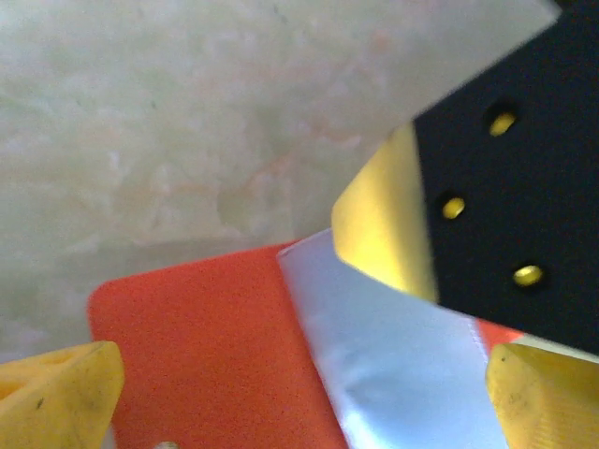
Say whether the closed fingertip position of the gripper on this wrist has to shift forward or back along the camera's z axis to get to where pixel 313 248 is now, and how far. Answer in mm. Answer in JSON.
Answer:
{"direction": "forward", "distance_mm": 57}

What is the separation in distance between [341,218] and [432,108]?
3.7 cm

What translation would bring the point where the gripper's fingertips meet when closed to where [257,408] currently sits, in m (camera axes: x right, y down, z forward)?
(-0.016, 0.038, 0.040)

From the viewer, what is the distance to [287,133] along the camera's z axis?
0.166 m

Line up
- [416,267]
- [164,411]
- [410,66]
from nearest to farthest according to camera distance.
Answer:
1. [416,267]
2. [164,411]
3. [410,66]

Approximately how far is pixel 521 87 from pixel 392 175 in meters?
0.026

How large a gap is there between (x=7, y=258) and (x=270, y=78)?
0.419 ft

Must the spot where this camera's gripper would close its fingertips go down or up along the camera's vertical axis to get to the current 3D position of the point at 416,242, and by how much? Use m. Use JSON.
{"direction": "up", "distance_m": 0.026}

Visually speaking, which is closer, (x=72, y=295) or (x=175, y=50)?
(x=72, y=295)

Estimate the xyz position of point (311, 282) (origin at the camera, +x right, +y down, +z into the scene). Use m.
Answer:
(0.005, 0.023, 0.149)

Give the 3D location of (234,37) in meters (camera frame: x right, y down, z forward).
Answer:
(-0.031, -0.088, 0.172)

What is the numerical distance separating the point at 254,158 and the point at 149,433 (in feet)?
0.363

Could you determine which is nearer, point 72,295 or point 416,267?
point 416,267

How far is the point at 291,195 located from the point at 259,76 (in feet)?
0.195

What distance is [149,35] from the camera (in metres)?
0.163

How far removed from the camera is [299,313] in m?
0.147

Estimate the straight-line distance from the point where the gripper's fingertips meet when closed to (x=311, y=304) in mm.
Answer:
53

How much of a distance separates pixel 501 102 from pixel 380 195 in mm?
27

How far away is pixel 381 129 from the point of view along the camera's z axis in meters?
0.178

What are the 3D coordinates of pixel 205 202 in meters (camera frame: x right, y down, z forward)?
(-0.038, -0.009, 0.150)

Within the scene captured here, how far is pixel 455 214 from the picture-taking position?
0.067m

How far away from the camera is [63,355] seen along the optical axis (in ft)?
0.268

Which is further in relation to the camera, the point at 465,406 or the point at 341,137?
the point at 341,137

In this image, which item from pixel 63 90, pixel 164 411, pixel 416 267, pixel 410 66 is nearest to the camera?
pixel 416 267

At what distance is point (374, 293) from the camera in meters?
0.148

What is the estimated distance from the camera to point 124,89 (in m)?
0.154

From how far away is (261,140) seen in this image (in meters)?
0.162
